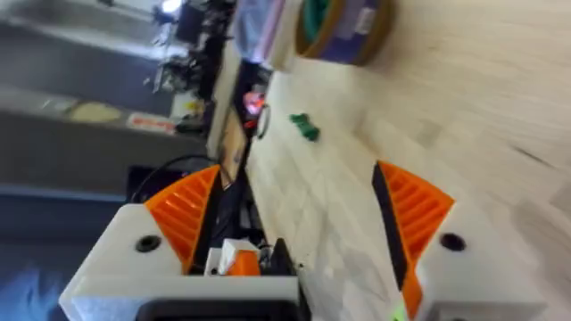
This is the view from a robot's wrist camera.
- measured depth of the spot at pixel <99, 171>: 3.06 m
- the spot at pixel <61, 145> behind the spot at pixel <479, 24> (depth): 2.59 m
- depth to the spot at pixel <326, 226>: 0.54 m
